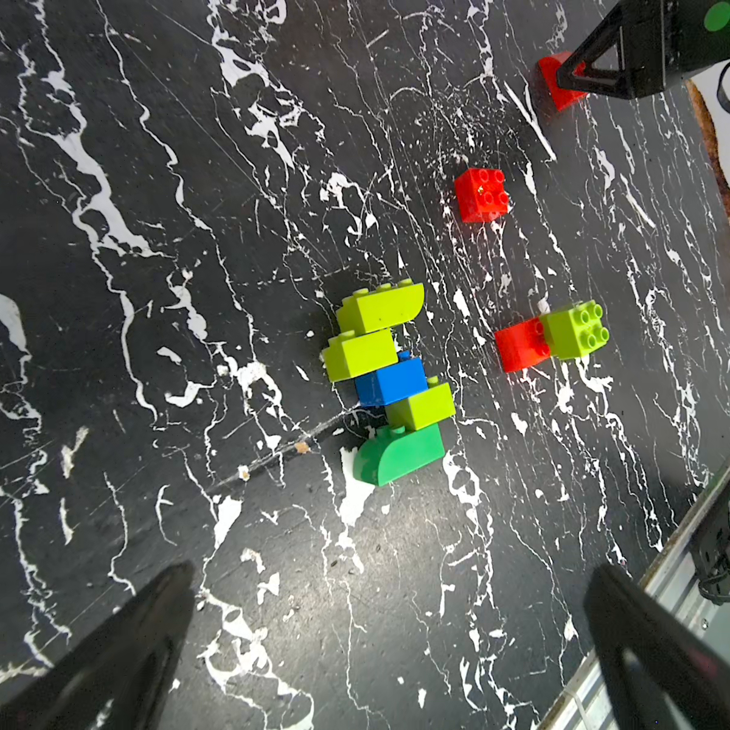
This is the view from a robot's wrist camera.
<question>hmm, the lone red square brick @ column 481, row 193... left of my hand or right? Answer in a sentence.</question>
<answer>In this image, the lone red square brick @ column 481, row 193 sits on the gripper's right.</answer>
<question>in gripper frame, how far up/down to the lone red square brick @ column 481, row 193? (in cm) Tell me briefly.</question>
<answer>Shift 5.4 cm up.</answer>
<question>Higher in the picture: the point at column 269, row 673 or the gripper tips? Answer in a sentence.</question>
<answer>In the picture, the gripper tips appear higher than the point at column 269, row 673.</answer>
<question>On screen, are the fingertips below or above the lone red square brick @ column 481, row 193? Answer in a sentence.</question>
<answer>The fingertips appear below the lone red square brick @ column 481, row 193 in the camera image.</answer>
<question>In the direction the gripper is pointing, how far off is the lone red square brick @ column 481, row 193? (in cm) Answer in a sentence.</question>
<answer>Along the gripper's pointing direction, the lone red square brick @ column 481, row 193 lies ahead of the fingertips by 25.2 cm.</answer>
